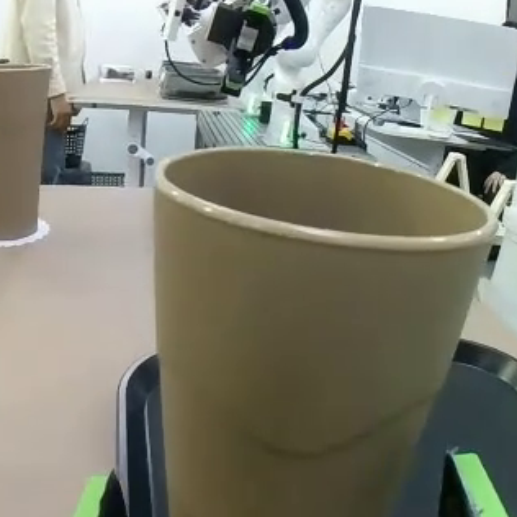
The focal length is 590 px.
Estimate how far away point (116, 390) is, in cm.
32.6
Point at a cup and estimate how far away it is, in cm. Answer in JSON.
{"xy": [306, 403], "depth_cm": 12.4}
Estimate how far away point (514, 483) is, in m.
0.277
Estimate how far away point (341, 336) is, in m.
0.116
